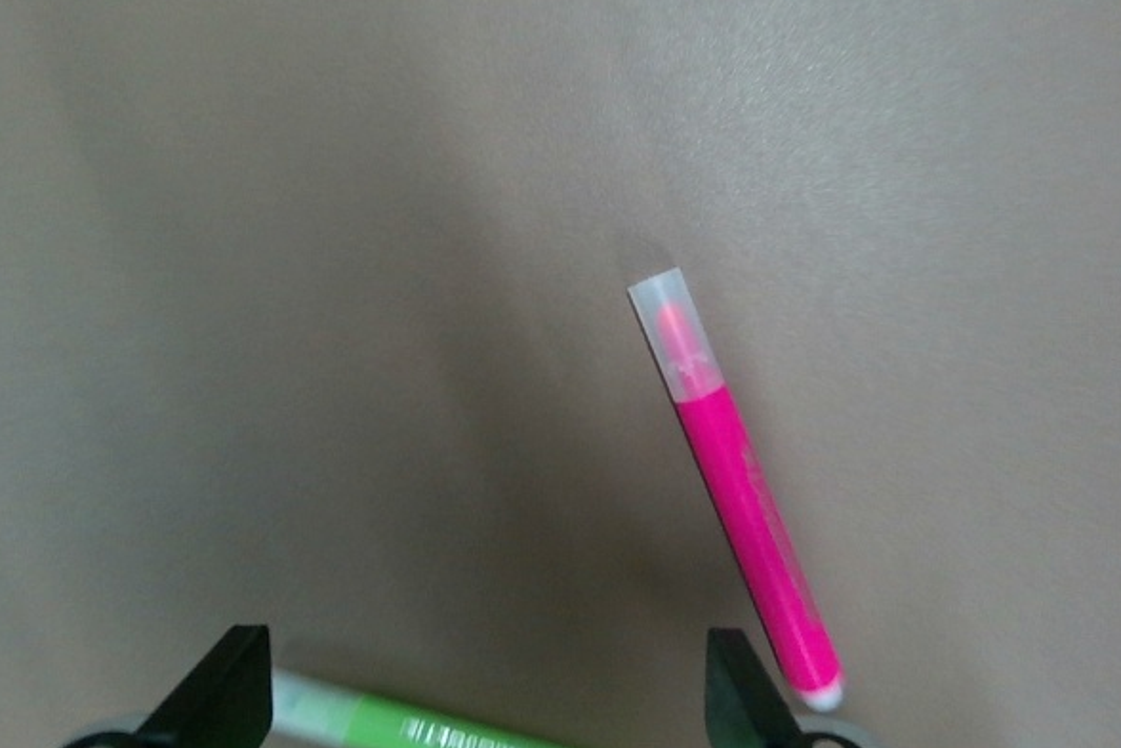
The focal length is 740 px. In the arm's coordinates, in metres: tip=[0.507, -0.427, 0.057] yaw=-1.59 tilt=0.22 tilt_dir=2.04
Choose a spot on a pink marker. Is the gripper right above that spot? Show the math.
Pink marker: pixel (666, 308)
Where the gripper would land: (543, 531)
Error right in the image ≈ 0.037 m
Error up in the image ≈ 0.068 m
Image right, in the arm's axes = (cos(yaw), sin(yaw)) = (cos(-1.59), sin(-1.59)) = (-0.019, -1.000)
Image up, in the arm's axes = (-sin(yaw), cos(yaw)) = (1.000, -0.019)
Move = error right × image right + error up × image up = 0.037 × (-0.019, -1.000) + 0.068 × (1.000, -0.019) = (0.067, -0.038) m
Goal = tip + move = (0.507, -0.427) + (0.067, -0.038) = (0.574, -0.465) m
Length of the move = √(0.067² + (-0.038)²) = 0.077 m
Lined up (within 0.02 m)? 0.077 ≥ 0.02, so no
